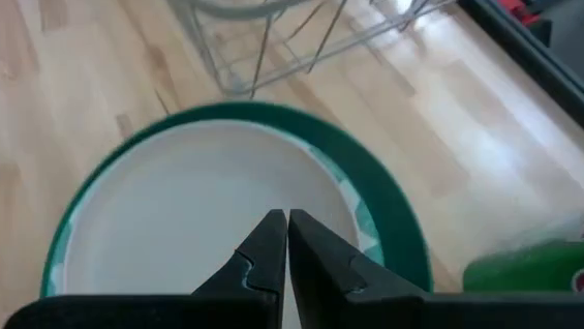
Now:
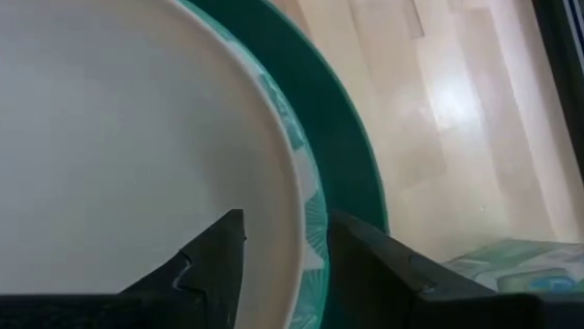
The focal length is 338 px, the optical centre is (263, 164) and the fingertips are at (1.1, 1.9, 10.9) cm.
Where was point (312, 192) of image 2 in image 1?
[356, 203]
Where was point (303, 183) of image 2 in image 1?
[349, 200]
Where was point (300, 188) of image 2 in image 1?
[348, 204]
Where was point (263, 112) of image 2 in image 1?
[318, 169]
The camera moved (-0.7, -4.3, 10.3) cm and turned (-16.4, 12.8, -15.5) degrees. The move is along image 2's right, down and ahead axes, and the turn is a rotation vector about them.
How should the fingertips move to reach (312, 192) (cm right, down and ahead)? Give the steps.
Same point in image 1: (356, 203)
Lens distortion: small
Without the rotation = (356, 203) rotated by (16.4, -12.8, 15.5) degrees = (278, 119)
Shift in y = 119 - 192 = -73 px
Pixels from centre = 119 - 164 = -45 px
Depth = (focal length * move down - pixels from centre * move ahead) / shift = (338 * (-4.3) - (-45) * 10.3) / (-73) = (-1453.4 - (-463.5)) / (-73) = -989.9 / (-73) = 13.6 cm
Right of the camera = (x - centre x) * depth / focal length = (312 - 263) * 13.6 / 338 = 2.0 cm
Down from the camera = (y - centre y) * depth / focal length = (192 - 164) * 13.6 / 338 = 1.1 cm
Offset = (right, down, depth) - fingertips = (2.0, 1.1, 13.6) - (1.1, 1.9, 10.9) = (0.9, -0.8, 2.7) cm
Between the fingers? no
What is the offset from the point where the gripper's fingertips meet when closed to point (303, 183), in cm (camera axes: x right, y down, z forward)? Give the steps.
Same point in image 1: (349, 200)
Lens distortion: small
Without the rotation = (349, 200) rotated by (16.4, -12.8, 15.5) degrees = (273, 115)
Shift in y = 115 - 183 = -68 px
Pixels from centre = 115 - 164 = -49 px
Depth = (focal length * move down - pixels from centre * move ahead) / shift = (338 * (-4.3) - (-49) * 10.3) / (-68) = (-1453.4 - (-504.7)) / (-68) = -948.7 / (-68) = 14.0 cm
Right of the camera = (x - centre x) * depth / focal length = (303 - 263) * 14.0 / 338 = 1.7 cm
Down from the camera = (y - centre y) * depth / focal length = (183 - 164) * 14.0 / 338 = 0.8 cm
Offset = (right, down, depth) - fingertips = (1.7, 0.8, 14.0) - (1.1, 1.9, 10.9) = (0.6, -1.1, 3.1) cm
Between the fingers? no
